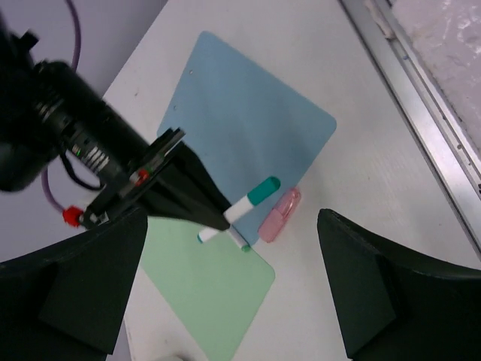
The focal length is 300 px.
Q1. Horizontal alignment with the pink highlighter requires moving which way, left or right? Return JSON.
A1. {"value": "right"}

